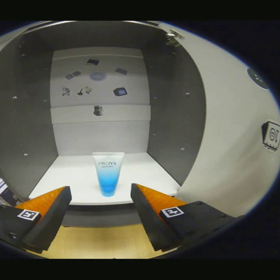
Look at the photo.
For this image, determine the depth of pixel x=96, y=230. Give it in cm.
32
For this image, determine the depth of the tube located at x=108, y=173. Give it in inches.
9
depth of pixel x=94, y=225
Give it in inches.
13
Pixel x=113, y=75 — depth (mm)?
437
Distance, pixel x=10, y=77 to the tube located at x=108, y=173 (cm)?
32
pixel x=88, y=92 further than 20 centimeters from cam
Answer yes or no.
yes
